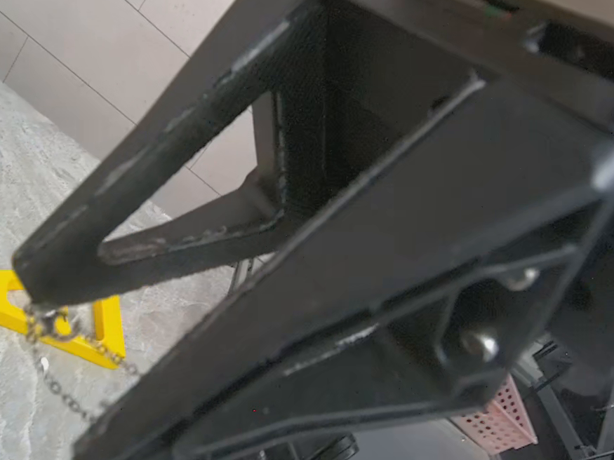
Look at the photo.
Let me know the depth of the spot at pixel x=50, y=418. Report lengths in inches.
Approx. 13.9 in.
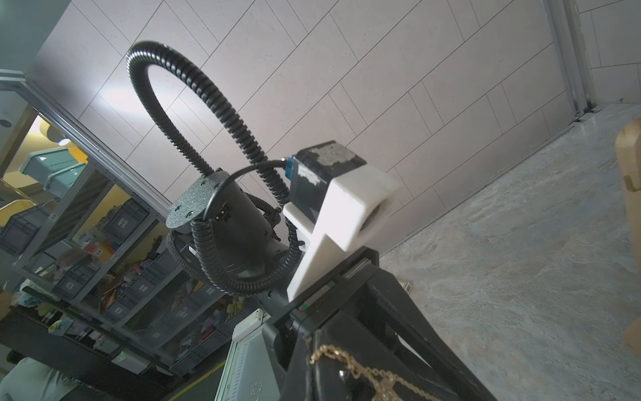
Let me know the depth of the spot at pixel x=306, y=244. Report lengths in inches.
Approx. 5.3 in.
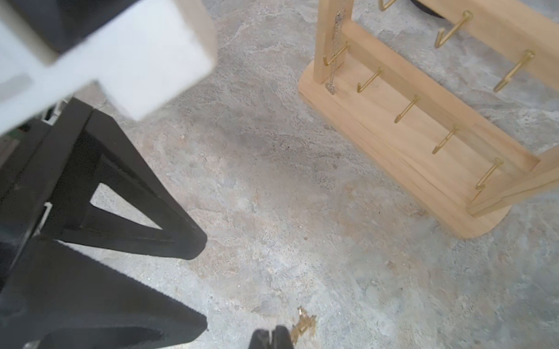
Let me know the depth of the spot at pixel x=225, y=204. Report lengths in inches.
Approx. 14.0 in.
